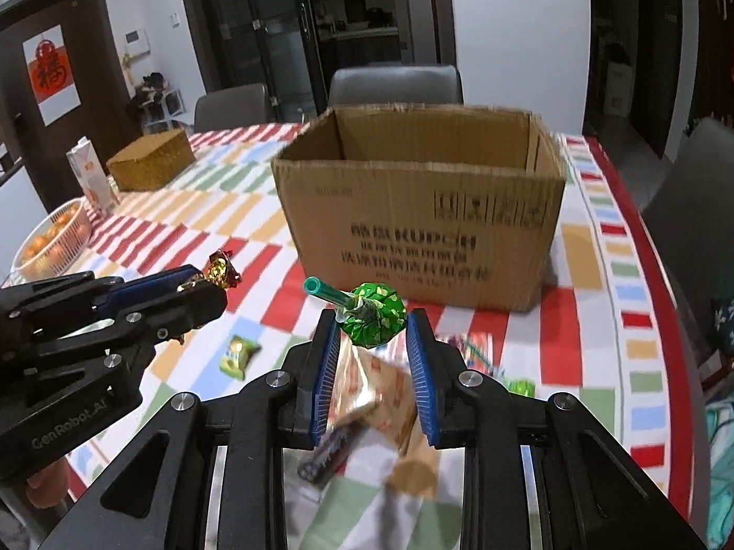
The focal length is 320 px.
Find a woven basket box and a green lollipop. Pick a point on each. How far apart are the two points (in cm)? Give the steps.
Woven basket box: pixel (152, 160), depth ≈ 60.0 cm
Green lollipop: pixel (372, 313), depth ≈ 11.2 cm
Difference across the image ≈ 54.1 cm
Depth difference = 60.0 − 11.2 = 48.8 cm
Distance = √(difference across the image² + depth difference²) = √(54.1² + 48.8²) = 72.9 cm
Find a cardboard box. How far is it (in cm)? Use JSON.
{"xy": [439, 203], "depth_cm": 22.4}
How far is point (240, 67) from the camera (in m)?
1.710
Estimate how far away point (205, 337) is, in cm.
30.4
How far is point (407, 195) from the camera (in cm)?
22.8
